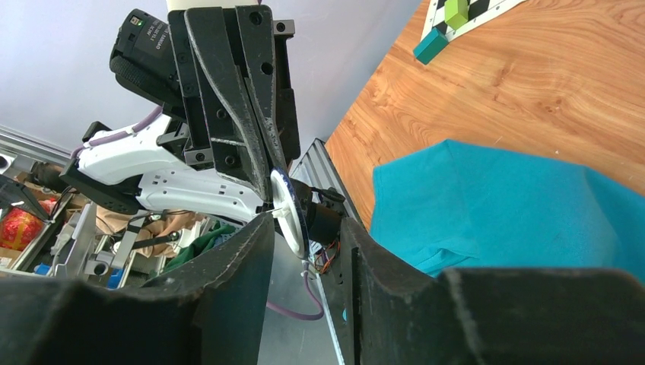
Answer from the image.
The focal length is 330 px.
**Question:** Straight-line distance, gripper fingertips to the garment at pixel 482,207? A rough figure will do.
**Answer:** 252 millimetres

